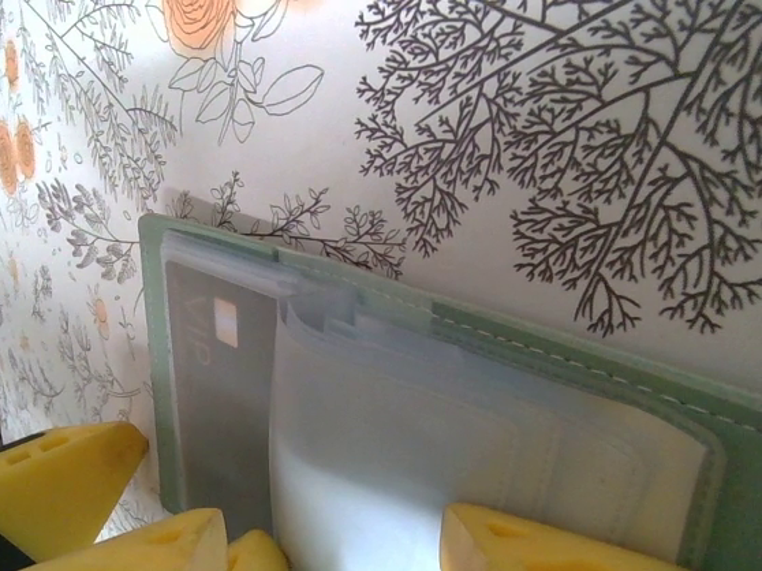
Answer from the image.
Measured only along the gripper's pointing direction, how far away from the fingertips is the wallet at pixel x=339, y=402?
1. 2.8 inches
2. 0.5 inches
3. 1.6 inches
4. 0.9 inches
2

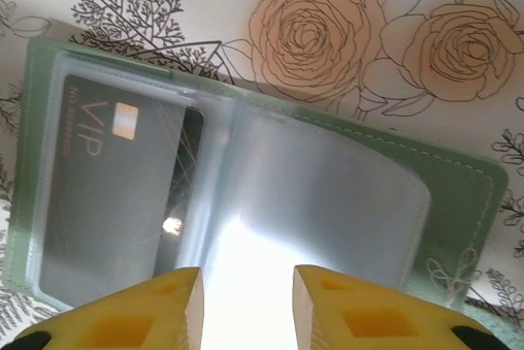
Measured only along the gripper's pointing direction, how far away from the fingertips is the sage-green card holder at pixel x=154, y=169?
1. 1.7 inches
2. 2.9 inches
1

